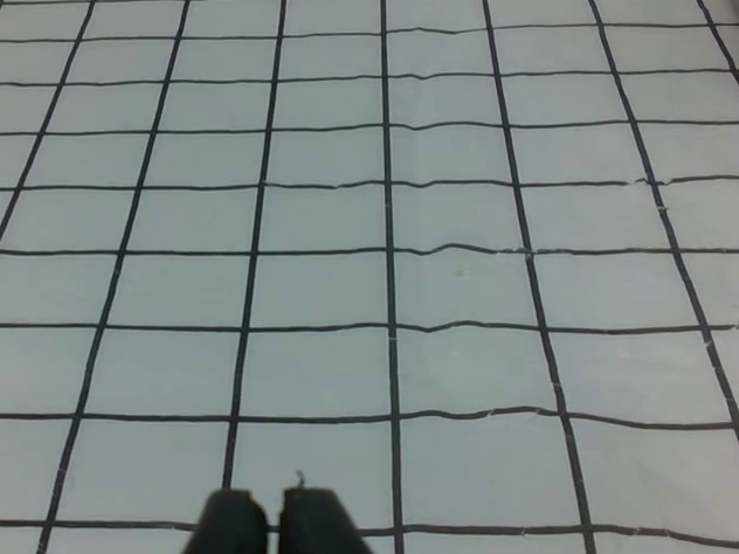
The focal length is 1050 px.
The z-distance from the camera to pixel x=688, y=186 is 39.8 centimeters.
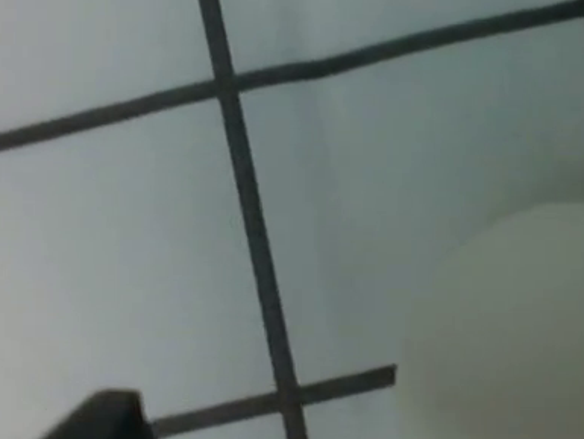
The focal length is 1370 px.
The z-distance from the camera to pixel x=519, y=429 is 14.5 centimeters.
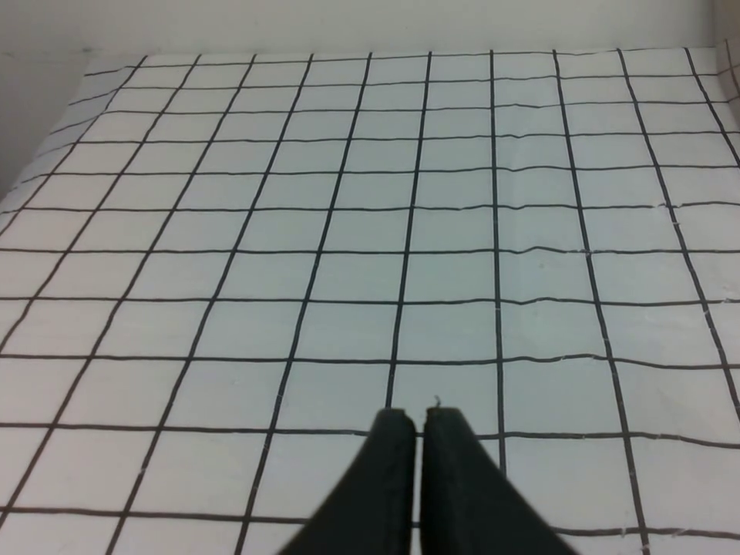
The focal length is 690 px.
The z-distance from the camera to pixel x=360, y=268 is 36.4 centimeters.
